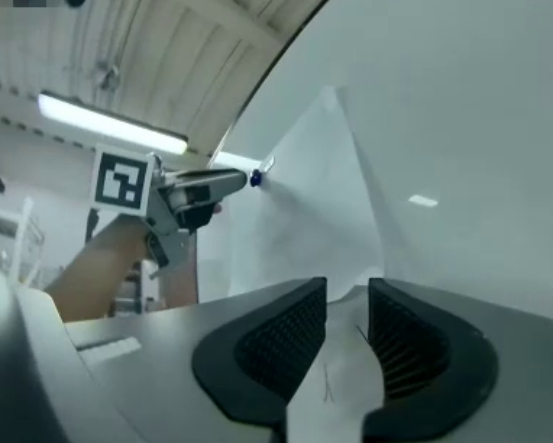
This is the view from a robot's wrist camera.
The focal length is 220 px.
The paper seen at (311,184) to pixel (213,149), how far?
2.308 m
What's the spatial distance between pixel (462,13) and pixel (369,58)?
0.098 m
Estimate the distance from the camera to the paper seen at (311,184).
0.225 m
